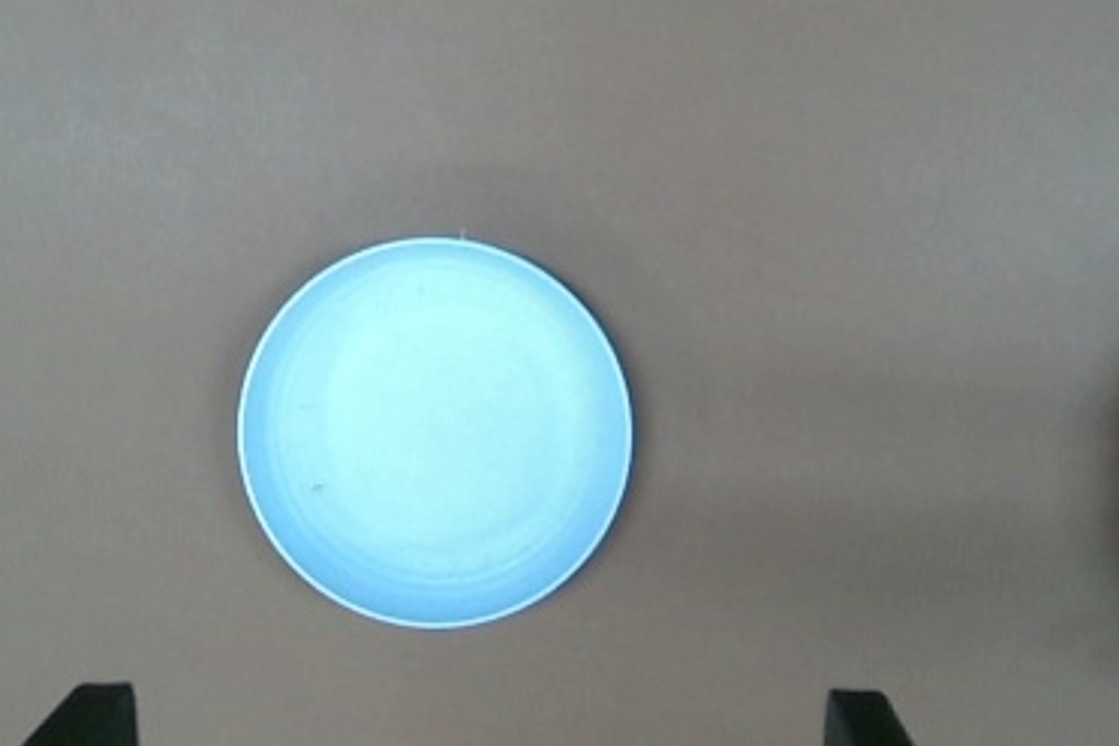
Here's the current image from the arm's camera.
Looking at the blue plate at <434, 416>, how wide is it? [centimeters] 19.8 cm
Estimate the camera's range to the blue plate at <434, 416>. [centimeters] 60.6 cm
